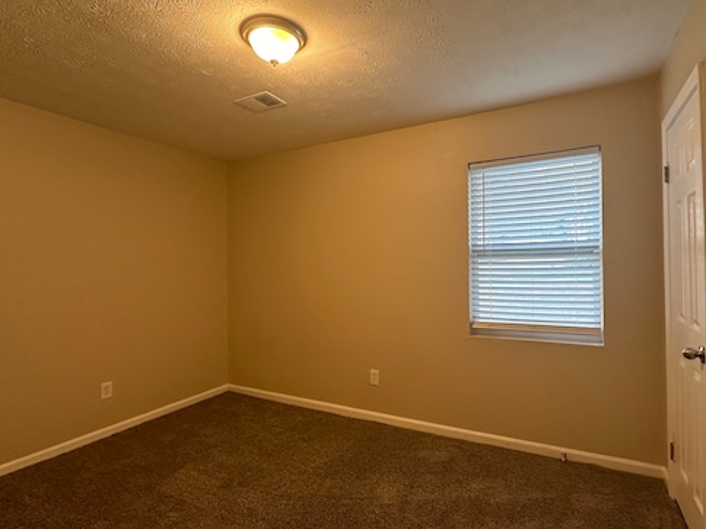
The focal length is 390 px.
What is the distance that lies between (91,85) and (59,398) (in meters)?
2.15

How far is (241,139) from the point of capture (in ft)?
11.3

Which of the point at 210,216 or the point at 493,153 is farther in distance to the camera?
the point at 210,216

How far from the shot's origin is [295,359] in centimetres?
376

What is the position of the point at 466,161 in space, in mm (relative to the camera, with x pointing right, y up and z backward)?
(859, 774, -2828)

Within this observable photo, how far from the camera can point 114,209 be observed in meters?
3.28

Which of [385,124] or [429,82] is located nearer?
[429,82]

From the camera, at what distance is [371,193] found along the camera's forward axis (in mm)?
3282

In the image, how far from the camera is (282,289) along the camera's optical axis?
384 cm

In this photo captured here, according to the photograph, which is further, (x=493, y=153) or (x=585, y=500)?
(x=493, y=153)

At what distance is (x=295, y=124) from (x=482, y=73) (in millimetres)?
1503

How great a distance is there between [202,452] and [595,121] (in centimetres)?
347

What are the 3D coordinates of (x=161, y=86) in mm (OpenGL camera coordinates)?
(-1162, 1096, -2484)

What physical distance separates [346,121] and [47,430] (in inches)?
120

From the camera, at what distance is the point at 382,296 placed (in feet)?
10.6

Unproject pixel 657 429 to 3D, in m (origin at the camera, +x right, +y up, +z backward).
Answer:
(1.84, -1.00, -2.20)

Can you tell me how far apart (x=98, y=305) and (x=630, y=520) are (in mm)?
3732

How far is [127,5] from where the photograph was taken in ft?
5.66

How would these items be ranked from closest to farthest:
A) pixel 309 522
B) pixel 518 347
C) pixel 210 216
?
pixel 309 522 → pixel 518 347 → pixel 210 216

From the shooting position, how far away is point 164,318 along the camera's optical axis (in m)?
3.63

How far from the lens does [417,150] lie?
9.98 feet

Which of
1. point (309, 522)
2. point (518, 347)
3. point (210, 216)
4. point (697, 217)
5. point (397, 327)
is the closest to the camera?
point (697, 217)

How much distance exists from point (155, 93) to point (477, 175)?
2.24 meters
